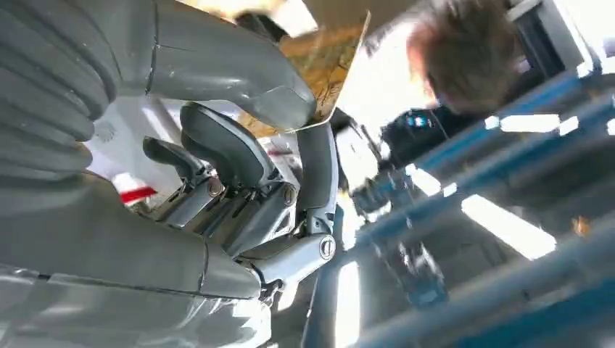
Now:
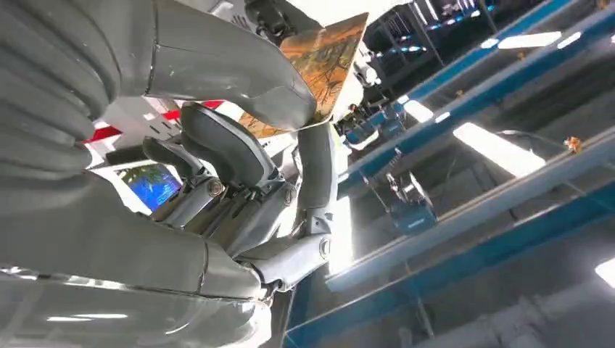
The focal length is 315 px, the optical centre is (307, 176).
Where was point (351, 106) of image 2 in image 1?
[365, 180]
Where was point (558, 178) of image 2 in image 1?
[569, 261]
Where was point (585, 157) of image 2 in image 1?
[595, 242]
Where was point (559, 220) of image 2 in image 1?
[575, 305]
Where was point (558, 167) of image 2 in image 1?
[569, 250]
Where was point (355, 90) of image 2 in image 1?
[370, 163]
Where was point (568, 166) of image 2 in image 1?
[579, 249]
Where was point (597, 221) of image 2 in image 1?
out of view
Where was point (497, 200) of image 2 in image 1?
[509, 279]
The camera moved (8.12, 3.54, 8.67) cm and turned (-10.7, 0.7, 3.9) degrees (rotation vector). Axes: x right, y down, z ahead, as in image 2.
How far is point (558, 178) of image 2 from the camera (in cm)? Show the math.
Match in image 1: (569, 261)
Lens distortion: small
Corrected for the turn = (569, 261) rotated by (10.7, -0.7, -3.9) degrees = (559, 183)
Shift in y = 183 − 178 = 5 px, too small to triangulate
Depth ≈ 205.2 cm
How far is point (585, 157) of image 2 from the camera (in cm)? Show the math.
Match in image 1: (595, 242)
Lens distortion: small
Corrected for the turn = (595, 242) rotated by (10.7, -0.7, -3.9) degrees = (585, 163)
Shift in y = 163 − 157 = 6 px, too small to triangulate
Depth ≈ 198.7 cm
